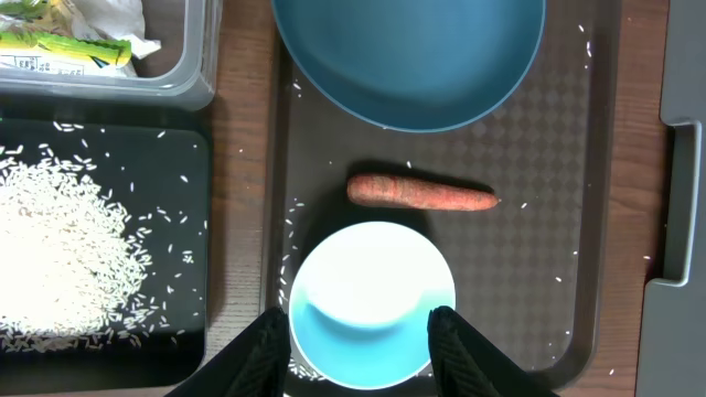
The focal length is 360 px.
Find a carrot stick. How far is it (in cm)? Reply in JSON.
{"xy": [376, 189], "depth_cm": 26.9}
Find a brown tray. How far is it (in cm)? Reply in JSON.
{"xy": [521, 248], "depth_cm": 32.1}
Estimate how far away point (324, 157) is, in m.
0.288
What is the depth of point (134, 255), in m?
0.265
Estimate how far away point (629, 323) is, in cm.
34.6
